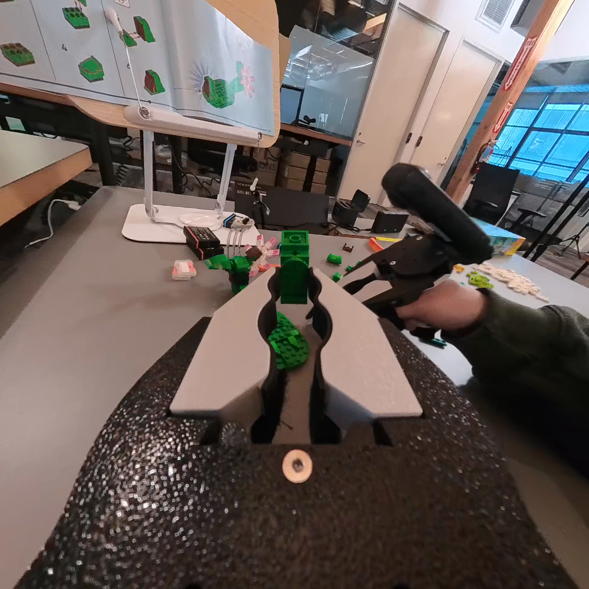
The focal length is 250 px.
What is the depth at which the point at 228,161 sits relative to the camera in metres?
0.467

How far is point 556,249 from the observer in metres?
4.798

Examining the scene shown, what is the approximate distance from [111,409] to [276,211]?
21.31 inches

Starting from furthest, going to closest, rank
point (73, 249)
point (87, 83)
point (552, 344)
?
point (73, 249)
point (87, 83)
point (552, 344)

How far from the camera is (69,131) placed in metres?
1.380

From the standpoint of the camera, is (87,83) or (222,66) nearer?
(87,83)

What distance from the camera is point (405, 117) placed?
394.8cm

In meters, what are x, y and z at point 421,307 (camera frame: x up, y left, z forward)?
(-0.013, -0.126, 0.247)

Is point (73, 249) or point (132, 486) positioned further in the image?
point (73, 249)

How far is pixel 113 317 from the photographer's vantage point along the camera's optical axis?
24.5 centimetres

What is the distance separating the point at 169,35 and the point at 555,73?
6.328 m

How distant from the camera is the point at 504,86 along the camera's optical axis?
2.860m

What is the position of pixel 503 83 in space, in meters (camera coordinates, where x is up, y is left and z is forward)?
(2.450, -2.425, 2.867)

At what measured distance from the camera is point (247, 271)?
304 millimetres

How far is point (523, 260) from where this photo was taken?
31.77 inches

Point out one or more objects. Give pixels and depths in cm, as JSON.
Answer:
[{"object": "instruction booklet", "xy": [113, 50], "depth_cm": 27.6}, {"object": "grey counter", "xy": [95, 318], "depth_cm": 23.8}]

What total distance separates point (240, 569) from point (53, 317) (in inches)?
11.30

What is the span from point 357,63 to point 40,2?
4361 mm
